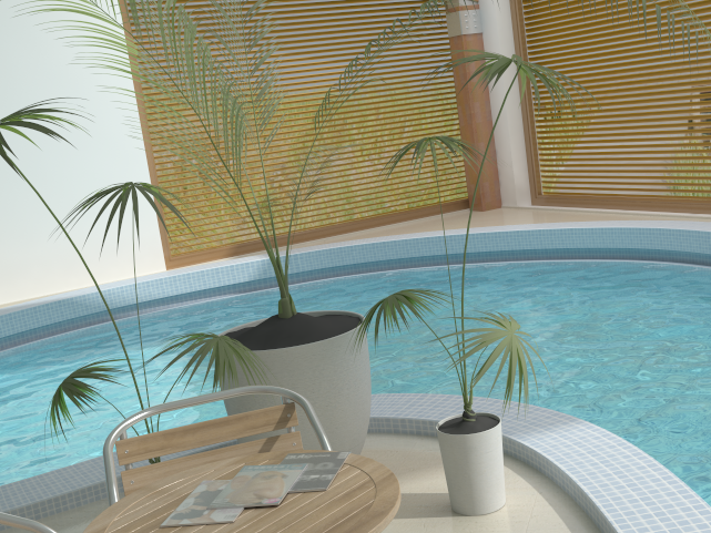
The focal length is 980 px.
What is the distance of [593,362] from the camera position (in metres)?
6.18

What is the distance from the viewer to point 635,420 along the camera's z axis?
5.07 m

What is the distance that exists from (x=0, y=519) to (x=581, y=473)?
2087 mm

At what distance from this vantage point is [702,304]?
724 centimetres

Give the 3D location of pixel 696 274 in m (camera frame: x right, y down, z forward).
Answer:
(2.92, 0.07, 8.27)

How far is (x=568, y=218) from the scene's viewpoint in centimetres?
1072

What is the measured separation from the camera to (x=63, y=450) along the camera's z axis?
602cm

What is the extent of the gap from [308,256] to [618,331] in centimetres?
437

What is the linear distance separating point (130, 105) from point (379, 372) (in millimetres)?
5230

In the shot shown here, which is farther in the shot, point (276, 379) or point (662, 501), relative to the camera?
point (276, 379)

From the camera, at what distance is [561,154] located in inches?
471

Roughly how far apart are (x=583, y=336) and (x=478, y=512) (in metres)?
3.44

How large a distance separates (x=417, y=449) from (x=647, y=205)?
684cm

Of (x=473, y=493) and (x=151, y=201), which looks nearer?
(x=151, y=201)

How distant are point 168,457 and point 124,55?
6.85 meters

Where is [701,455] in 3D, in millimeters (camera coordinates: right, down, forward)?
(1611, 884, 4490)

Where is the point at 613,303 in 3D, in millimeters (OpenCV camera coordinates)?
(2045, 290, 7676)

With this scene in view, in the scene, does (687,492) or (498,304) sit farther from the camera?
(498,304)

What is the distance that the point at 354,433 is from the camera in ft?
13.5

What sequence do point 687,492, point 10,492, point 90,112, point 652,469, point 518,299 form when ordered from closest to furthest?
point 687,492 < point 652,469 < point 10,492 < point 518,299 < point 90,112

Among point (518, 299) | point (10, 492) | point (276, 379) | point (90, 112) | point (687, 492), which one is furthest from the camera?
point (90, 112)

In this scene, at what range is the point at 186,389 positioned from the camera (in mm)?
6982

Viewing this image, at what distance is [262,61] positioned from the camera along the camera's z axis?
424 centimetres
